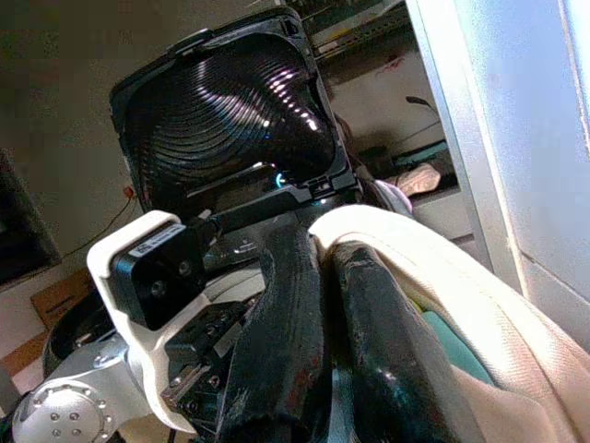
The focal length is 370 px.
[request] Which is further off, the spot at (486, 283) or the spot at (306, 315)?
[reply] spot at (486, 283)
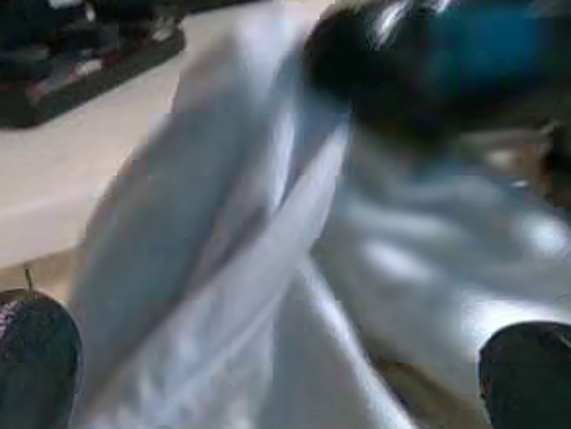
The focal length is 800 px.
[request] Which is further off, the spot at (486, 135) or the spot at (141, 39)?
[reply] spot at (141, 39)
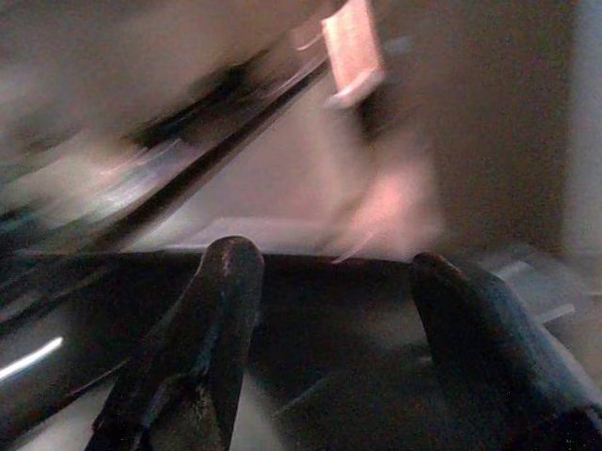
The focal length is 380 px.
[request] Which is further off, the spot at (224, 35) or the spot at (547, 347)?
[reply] spot at (224, 35)
